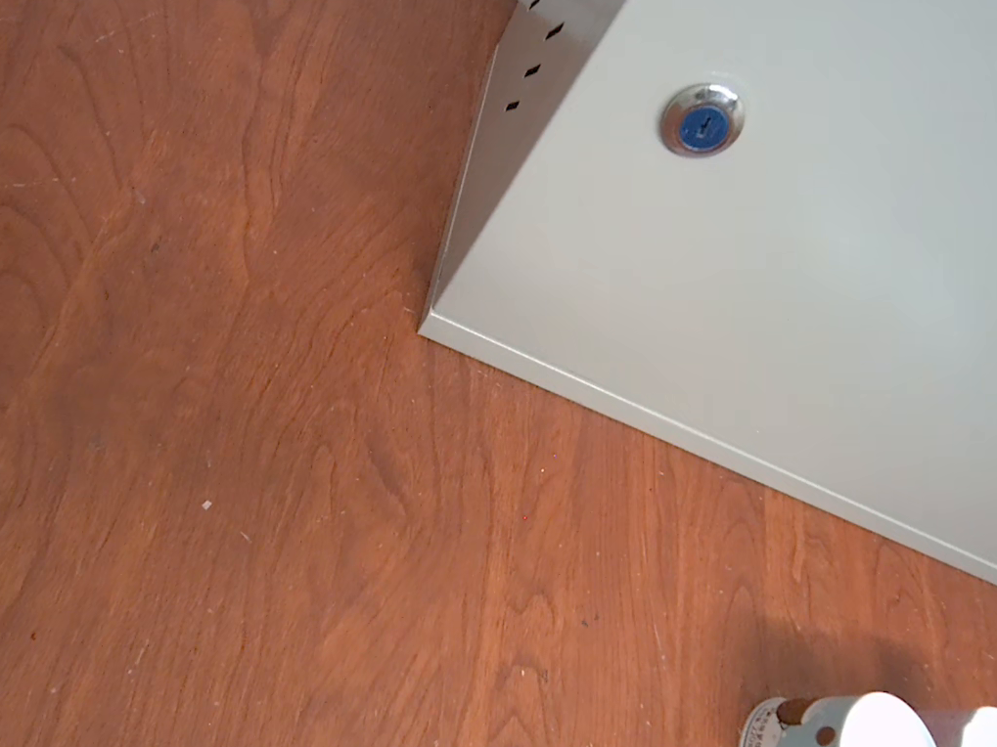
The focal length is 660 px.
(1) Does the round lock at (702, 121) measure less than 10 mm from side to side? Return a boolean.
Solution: false
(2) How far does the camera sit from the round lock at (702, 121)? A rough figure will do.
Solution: Close to 22 cm.
